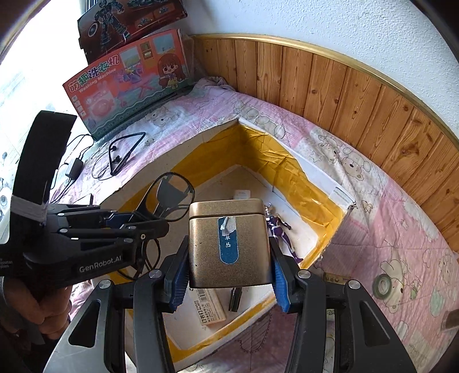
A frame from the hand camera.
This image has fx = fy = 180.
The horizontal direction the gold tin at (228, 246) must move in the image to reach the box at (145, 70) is left.
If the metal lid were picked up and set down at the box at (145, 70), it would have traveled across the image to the left.
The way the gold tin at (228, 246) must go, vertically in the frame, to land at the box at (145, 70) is up.
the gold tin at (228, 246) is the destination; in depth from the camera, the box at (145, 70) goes closer
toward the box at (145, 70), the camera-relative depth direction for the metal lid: farther
